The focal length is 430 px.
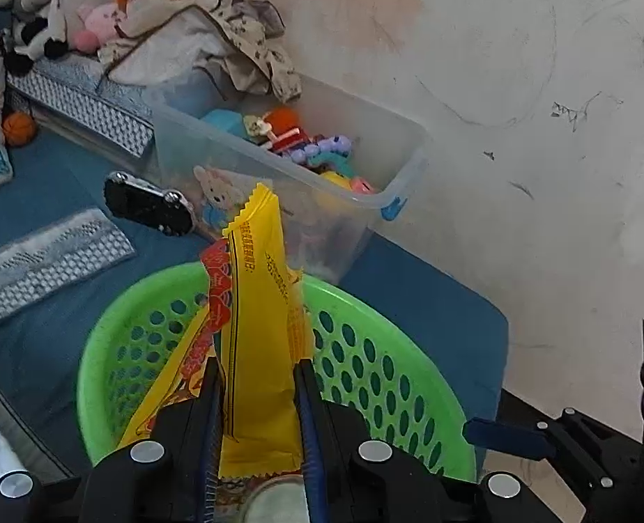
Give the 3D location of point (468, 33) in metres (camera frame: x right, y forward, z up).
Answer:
(0.262, 0.624, 0.380)

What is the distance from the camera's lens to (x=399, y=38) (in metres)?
0.69

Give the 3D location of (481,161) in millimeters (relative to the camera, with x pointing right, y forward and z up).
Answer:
(299, 743, 182)

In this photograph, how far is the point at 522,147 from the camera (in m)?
0.69

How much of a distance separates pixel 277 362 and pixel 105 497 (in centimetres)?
6.0

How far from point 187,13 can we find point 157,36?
8.7 cm

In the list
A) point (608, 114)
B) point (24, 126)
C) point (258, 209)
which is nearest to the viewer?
point (258, 209)

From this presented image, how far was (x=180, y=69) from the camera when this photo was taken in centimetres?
72.5

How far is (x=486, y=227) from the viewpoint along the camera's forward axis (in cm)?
80.7

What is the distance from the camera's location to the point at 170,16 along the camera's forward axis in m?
0.74

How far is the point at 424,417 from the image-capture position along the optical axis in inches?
12.65

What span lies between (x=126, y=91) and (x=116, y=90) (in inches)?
1.14

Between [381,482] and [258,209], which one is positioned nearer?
[381,482]

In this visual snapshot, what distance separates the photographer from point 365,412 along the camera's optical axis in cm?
37.1

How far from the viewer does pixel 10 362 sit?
48.9 centimetres

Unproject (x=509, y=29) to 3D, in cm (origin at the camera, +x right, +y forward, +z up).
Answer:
(32.4, 58.7, 37.6)

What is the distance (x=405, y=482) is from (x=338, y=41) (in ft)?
2.65

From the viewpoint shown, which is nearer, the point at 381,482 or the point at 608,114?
the point at 381,482

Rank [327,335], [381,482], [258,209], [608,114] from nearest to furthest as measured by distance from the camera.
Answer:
[381,482], [258,209], [327,335], [608,114]

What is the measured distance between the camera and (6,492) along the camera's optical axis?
0.05m

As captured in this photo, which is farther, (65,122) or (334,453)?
(65,122)

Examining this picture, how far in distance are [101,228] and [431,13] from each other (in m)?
0.70

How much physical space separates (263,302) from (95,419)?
13.5 cm
